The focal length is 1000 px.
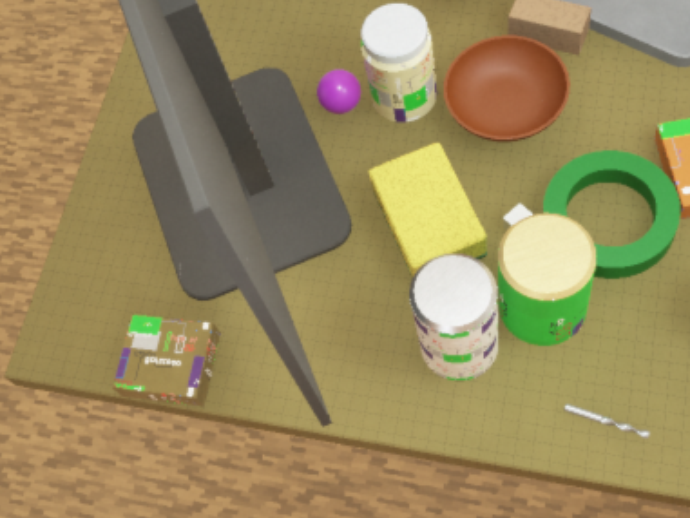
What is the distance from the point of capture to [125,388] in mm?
869

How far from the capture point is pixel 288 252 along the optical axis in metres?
0.92

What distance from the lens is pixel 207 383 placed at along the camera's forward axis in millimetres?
881

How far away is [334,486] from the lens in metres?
1.70

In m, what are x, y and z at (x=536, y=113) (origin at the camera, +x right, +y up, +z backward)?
(0.181, 0.138, -0.951)

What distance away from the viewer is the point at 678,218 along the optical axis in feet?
2.83

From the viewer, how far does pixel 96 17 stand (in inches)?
87.28

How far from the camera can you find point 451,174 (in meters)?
0.90

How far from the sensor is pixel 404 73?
895 millimetres

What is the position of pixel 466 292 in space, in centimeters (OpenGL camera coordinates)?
(9.1, -2.5, -75.8)

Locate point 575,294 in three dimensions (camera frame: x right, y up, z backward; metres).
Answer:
(0.174, -0.027, -0.765)

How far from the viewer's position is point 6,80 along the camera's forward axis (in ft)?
7.15

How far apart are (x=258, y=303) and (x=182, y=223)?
1.368ft
